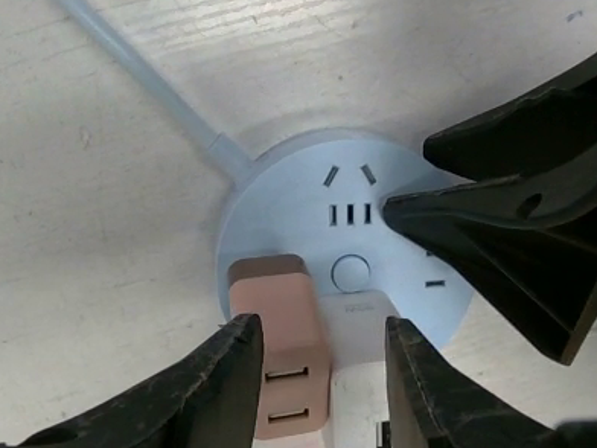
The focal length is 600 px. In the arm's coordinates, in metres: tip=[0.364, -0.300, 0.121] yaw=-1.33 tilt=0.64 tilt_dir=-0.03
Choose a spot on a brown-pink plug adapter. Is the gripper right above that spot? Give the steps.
Brown-pink plug adapter: at (271, 287)
Where the gripper would land: (302, 282)
Error right in the picture ≈ -0.010 m
Error up in the picture ≈ -0.002 m
Picture right, in the arm's axes = (cos(yaw), sin(yaw)) = (cos(-1.33), sin(-1.33)) = (0.238, -0.971)
Picture up, in the arm's axes = (-sin(yaw), cos(yaw)) = (0.971, 0.238)
Move = error right · picture right + error up · picture up = -0.010 · (0.238, -0.971) + (-0.002) · (0.971, 0.238) = (-0.004, 0.009) m
Goal = tip + move = (0.364, -0.300) + (-0.004, 0.009) = (0.360, -0.291) m
Length of the move = √((-0.004)² + 0.009²) = 0.010 m
Lined up (within 0.02 m)? 0.010 < 0.02, so yes
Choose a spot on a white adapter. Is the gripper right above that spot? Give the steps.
White adapter: at (357, 433)
Where the gripper would land: (302, 282)
Error right in the picture ≈ 0.013 m
Error up in the picture ≈ -0.042 m
Picture right, in the arm's axes = (cos(yaw), sin(yaw)) = (cos(-1.33), sin(-1.33)) = (0.238, -0.971)
Picture up, in the arm's axes = (-sin(yaw), cos(yaw)) = (0.971, 0.238)
Move = error right · picture right + error up · picture up = 0.013 · (0.238, -0.971) + (-0.042) · (0.971, 0.238) = (-0.038, -0.023) m
Goal = tip + move = (0.364, -0.300) + (-0.038, -0.023) = (0.326, -0.323) m
Length of the move = √((-0.038)² + (-0.023)²) = 0.044 m
Lined up (within 0.02 m)? 0.044 ≥ 0.02, so no
